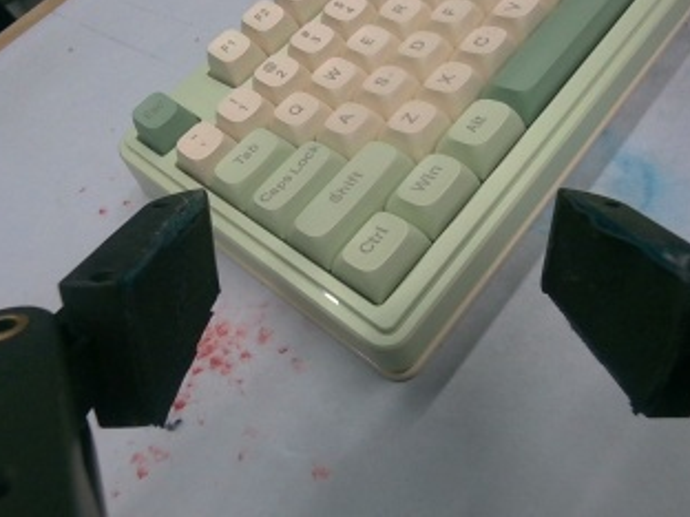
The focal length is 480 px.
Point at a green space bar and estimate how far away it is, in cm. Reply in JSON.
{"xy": [529, 80], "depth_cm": 14.1}
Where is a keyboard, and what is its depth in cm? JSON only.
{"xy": [383, 120], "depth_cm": 15.4}
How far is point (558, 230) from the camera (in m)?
0.101
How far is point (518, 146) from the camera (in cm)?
13.8
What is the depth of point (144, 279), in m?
0.077
